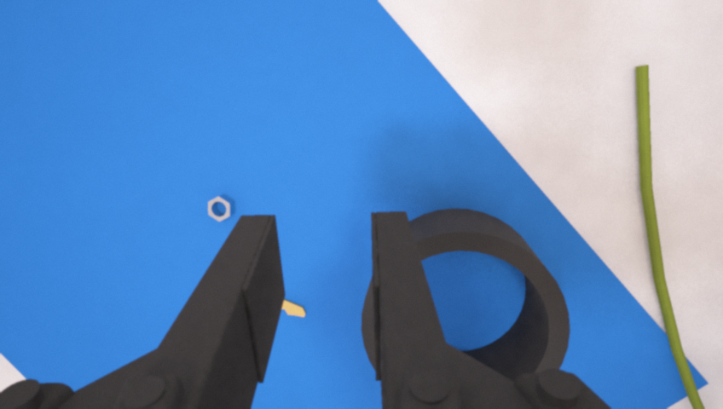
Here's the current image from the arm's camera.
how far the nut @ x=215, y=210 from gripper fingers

0.17 m.

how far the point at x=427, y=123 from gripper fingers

0.15 m.

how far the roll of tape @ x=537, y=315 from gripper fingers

0.15 m.

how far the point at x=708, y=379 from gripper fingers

0.26 m.

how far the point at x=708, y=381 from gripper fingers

0.26 m.

